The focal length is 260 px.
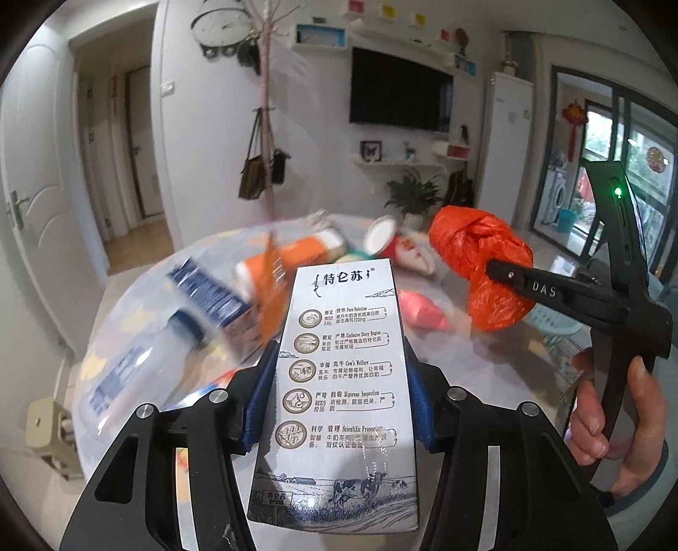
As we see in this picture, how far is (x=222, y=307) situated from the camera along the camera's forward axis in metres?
0.207

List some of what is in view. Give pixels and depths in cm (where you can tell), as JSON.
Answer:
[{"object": "white milk carton", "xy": [343, 380], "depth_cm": 10.0}, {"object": "bag", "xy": [482, 270], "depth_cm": 19.4}, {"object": "round table", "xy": [488, 373], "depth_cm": 22.0}, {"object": "blue carton", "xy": [211, 300], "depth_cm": 21.4}, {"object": "blue label", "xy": [121, 376]}]

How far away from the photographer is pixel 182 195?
4.842 feet

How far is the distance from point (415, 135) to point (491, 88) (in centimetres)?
117.3

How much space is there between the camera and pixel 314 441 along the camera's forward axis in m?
0.080

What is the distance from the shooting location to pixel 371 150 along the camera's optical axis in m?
1.903

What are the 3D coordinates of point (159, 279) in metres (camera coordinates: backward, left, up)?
(-0.325, 0.269, 0.001)

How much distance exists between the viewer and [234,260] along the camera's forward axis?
14.38 inches

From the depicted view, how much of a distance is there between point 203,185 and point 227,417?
181.8cm

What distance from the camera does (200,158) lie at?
1.405m

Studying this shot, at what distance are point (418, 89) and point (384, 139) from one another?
0.569 metres

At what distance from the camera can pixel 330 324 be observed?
0.124m

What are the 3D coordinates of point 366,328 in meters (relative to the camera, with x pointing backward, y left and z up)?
(-0.119, -0.012, -0.022)

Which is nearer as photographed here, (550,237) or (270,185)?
(270,185)

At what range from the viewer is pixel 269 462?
7.5 cm

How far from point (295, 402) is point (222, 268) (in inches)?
11.99

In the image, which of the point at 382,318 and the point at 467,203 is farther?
the point at 467,203

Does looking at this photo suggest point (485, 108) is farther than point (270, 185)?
Yes
